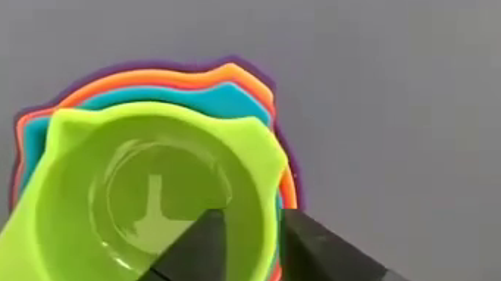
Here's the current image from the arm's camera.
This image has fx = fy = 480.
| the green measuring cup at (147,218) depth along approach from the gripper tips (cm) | 2.4 |
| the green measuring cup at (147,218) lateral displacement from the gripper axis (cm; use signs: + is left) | +3.0 |
